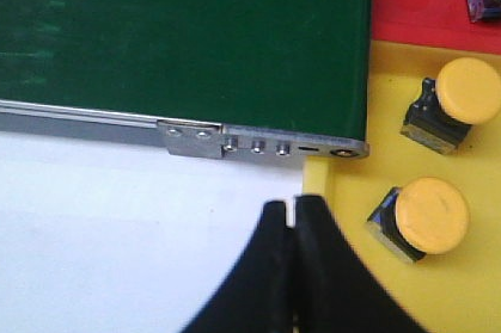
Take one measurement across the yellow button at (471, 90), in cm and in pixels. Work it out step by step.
Physical size ≈ 3.7 cm
Edge pixels: (471, 57), (471, 123)
Size in pixels = 123 − 57 = 66 px
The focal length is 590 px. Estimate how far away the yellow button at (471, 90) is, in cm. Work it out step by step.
Distance from the camera = focal length × physical size / size in pixels = 590 × 3.7 / 66 = 33.1 cm
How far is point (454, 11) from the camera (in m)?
0.42
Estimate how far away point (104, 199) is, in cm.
35.9
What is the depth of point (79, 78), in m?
0.31
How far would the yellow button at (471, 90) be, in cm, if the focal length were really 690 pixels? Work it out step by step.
Distance from the camera = focal length × physical size / size in pixels = 690 × 3.7 / 66 = 38.7 cm
